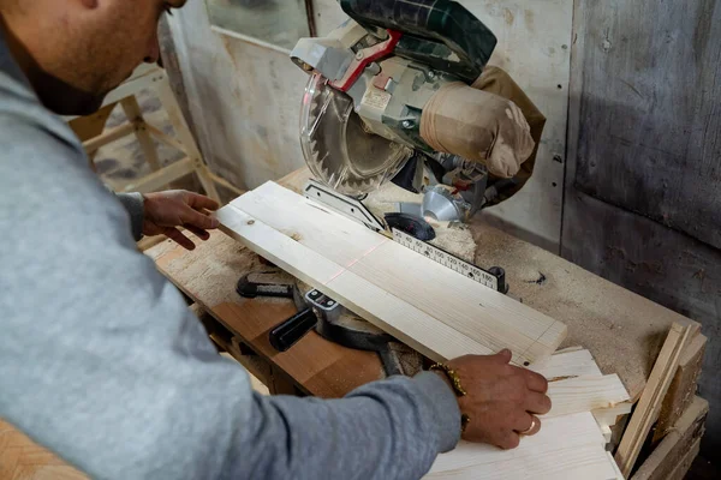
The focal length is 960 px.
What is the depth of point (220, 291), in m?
1.54
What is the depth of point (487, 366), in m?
1.18
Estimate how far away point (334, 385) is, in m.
1.35
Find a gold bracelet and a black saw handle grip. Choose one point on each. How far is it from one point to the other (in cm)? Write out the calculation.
Gold bracelet: at (456, 390), depth ≈ 115.2 cm
Black saw handle grip: at (292, 330), depth ≈ 141.1 cm
Gap in the image plane ≈ 21.9 cm
Depth gap = 141.1 − 115.2 = 25.9 cm
Distance = √(gap in the image plane² + depth gap²) = √(21.9² + 25.9²) = 33.9 cm
